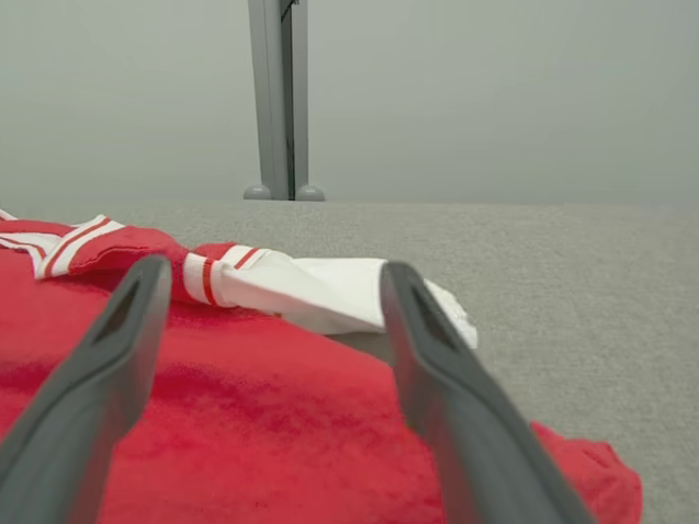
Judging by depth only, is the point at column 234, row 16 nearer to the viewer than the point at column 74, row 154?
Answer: yes
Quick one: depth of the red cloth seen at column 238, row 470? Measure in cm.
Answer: It's about 17.4 cm away.
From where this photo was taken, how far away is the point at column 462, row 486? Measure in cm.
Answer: 7.2 cm from the camera.
